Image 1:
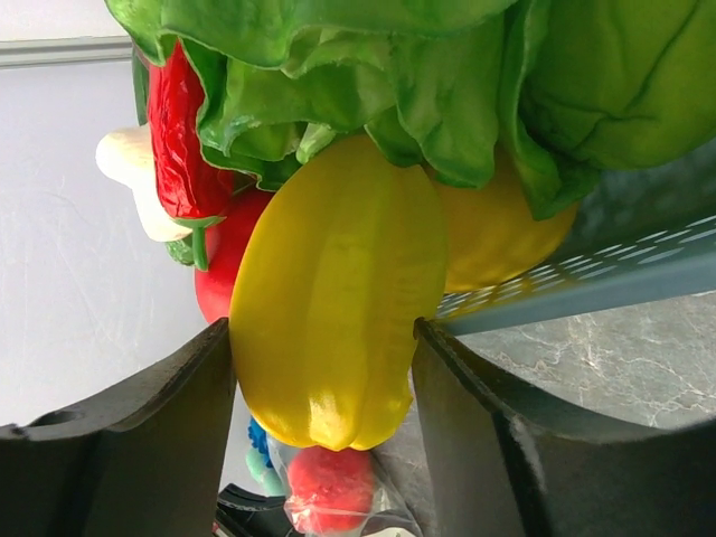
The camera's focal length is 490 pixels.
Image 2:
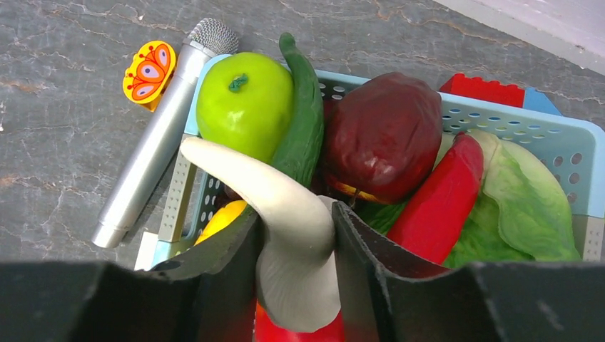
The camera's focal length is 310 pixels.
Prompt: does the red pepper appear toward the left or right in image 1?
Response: Left.

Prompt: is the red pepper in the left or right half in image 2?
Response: Right.

